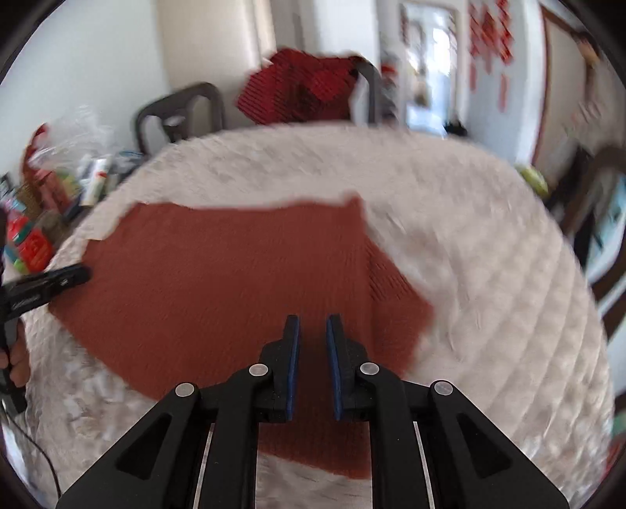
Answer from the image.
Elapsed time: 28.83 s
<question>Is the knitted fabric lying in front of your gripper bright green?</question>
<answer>No, the knitted fabric is a rusty red colour.</answer>
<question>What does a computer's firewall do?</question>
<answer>It monitors network traffic and blocks connections that break its security rules.</answer>
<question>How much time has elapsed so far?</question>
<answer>28.83 seconds</answer>
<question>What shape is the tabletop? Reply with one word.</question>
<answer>Round</answer>
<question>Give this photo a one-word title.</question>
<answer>Laundry</answer>
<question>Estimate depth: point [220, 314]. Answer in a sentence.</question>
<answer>It's about 14.8 cm away.</answer>
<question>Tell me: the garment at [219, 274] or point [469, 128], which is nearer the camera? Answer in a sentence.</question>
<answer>That would be the garment at [219, 274].</answer>
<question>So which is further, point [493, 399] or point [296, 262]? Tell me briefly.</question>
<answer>Probably point [296, 262].</answer>
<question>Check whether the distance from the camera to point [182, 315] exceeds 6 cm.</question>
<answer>Yes.</answer>
